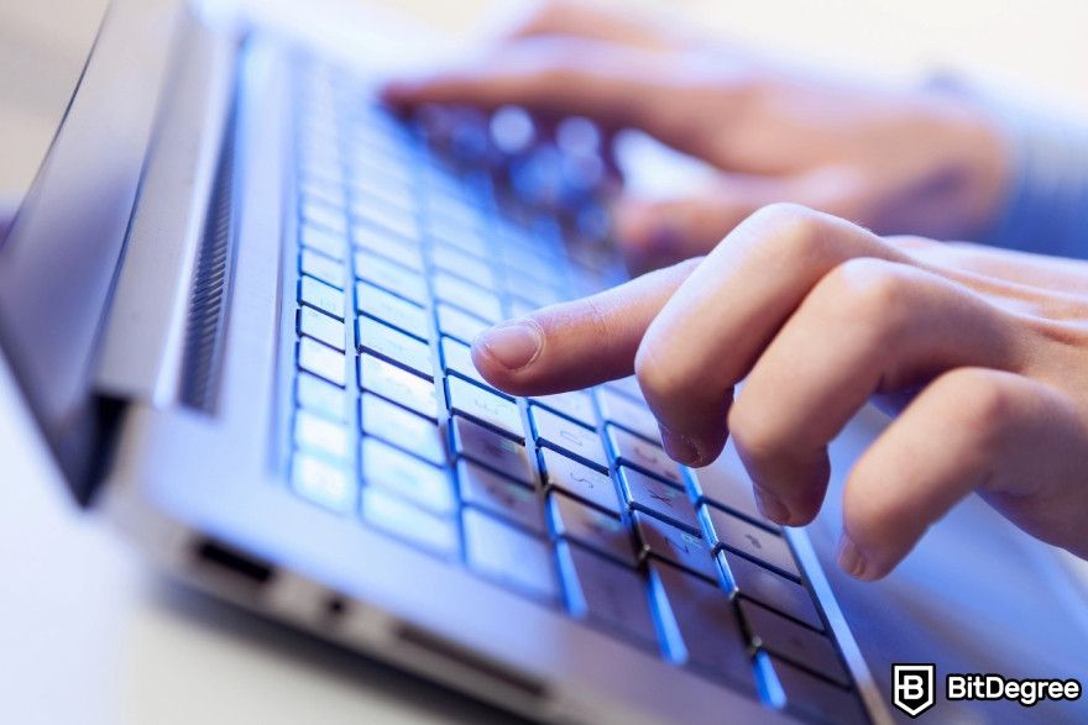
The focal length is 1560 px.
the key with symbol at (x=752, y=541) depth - 7.5in
